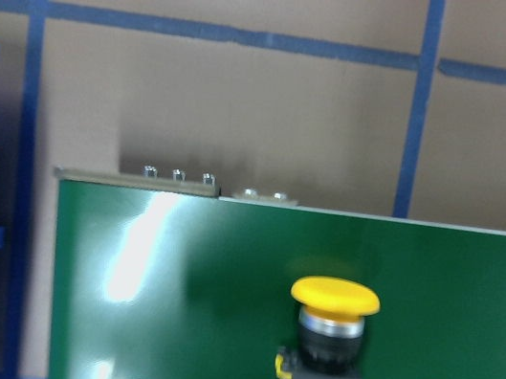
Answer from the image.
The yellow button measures 0.02 m across.
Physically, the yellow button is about 0.04 m in length.
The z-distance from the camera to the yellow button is 0.21 m.
